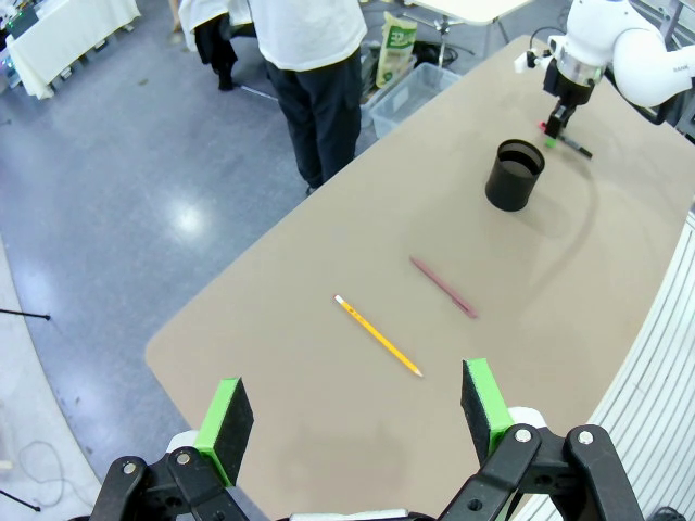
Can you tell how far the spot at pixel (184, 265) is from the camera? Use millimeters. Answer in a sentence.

The camera is separated from the spot at pixel (184, 265) by 1755 mm.

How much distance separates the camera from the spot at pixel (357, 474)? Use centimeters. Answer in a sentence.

The camera is separated from the spot at pixel (357, 474) by 50.1 cm.

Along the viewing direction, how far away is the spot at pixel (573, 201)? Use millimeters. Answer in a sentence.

The camera is separated from the spot at pixel (573, 201) by 655 mm.

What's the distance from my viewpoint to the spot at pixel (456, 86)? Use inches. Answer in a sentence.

The range from the camera to the spot at pixel (456, 86) is 31.5 in.

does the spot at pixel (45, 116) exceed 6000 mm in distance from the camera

no

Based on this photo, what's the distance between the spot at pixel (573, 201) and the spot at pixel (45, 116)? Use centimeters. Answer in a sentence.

The distance separating the spot at pixel (573, 201) and the spot at pixel (45, 116) is roughly 383.3 cm.

